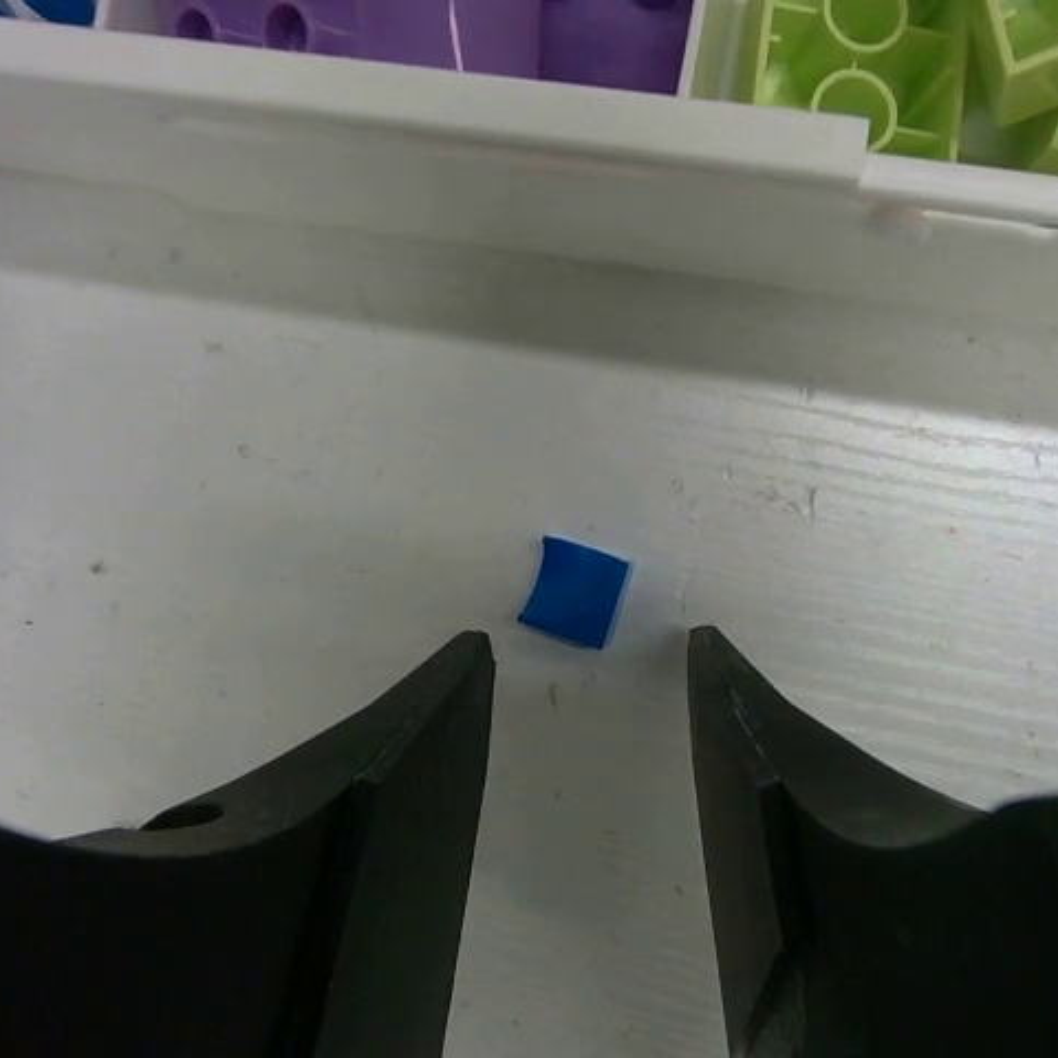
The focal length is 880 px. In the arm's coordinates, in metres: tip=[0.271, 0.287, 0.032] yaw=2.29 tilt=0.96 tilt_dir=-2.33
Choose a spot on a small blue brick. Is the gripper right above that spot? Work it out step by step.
Small blue brick: at (574, 605)
Going straight down, the gripper lands at: (590, 647)
Gap right in the image ~ -0.003 m
Gap up in the image ~ 0.008 m
Image right, in the arm's axes = (cos(yaw), sin(yaw)) = (cos(2.29), sin(2.29)) = (-0.659, 0.752)
Image up, in the arm's axes = (-sin(yaw), cos(yaw)) = (-0.752, -0.659)
Move = gap right * image right + gap up * image up = -0.003 * (-0.659, 0.752) + 0.008 * (-0.752, -0.659) = (-0.004, -0.008) m
Target = tip + move = (0.271, 0.287) + (-0.004, -0.008) = (0.267, 0.279) m
Length of the move = sqrt((-0.004)**2 + (-0.008)**2) = 0.009 m
Lined up (within 0.02 m)? 0.009 < 0.02, so yes
